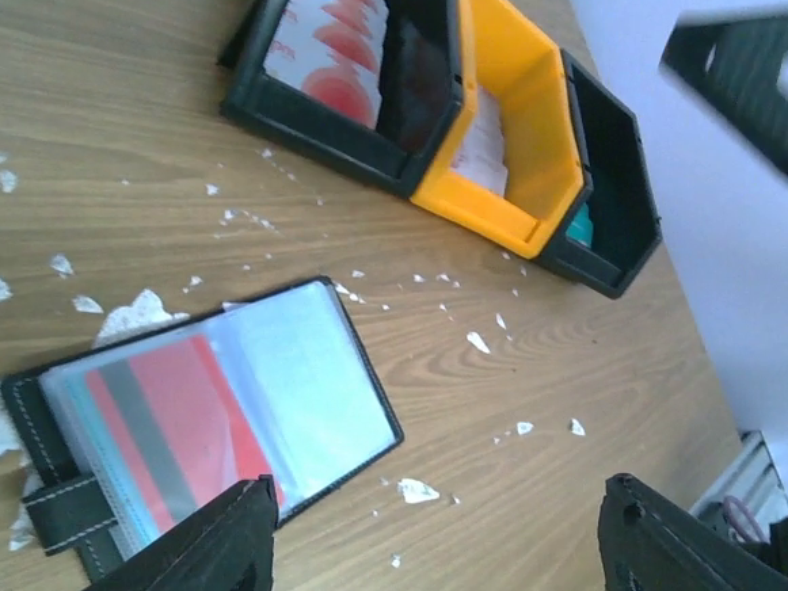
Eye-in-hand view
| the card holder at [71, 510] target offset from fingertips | Left by 12 cm, down by 7 cm, forward by 6 cm. |
